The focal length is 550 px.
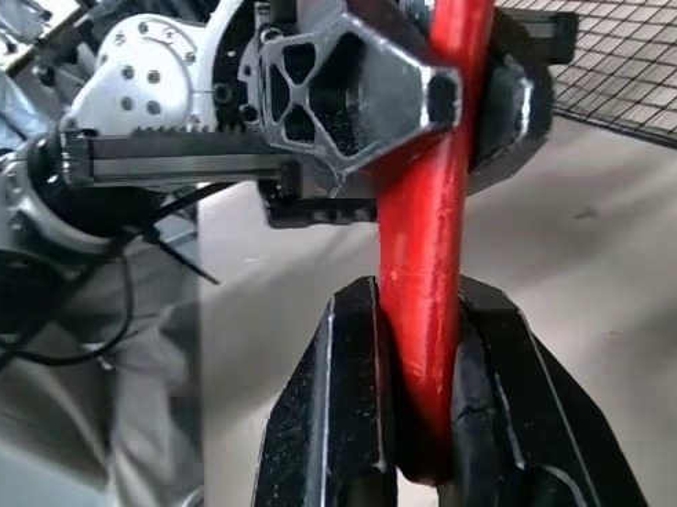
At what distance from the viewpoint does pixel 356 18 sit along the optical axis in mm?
65

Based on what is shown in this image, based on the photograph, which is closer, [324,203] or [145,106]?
[324,203]

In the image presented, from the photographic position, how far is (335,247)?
0.925 feet

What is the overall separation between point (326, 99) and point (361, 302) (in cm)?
2.8

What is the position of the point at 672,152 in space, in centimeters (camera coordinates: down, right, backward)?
(-3.7, 12.2, -19.4)

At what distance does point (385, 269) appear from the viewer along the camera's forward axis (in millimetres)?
71

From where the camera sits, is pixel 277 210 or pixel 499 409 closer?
pixel 499 409

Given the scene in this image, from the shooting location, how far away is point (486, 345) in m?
0.07

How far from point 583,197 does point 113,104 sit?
186 mm

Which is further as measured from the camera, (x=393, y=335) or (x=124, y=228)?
(x=124, y=228)

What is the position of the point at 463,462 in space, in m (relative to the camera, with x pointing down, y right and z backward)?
(0.024, 0.014, -0.061)

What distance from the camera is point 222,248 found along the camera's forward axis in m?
0.35

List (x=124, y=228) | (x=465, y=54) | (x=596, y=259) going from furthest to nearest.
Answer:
(x=124, y=228) → (x=596, y=259) → (x=465, y=54)

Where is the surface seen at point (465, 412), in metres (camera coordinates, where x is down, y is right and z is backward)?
(0.018, 0.015, -0.063)

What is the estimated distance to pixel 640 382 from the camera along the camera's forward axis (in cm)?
15.2

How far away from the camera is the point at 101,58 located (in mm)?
216

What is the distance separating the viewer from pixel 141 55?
20.7cm

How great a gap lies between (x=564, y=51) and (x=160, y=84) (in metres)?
0.15

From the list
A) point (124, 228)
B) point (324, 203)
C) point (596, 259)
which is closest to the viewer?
point (324, 203)

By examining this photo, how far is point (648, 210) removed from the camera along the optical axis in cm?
18.6

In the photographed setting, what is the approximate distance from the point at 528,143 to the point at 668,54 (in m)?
0.21
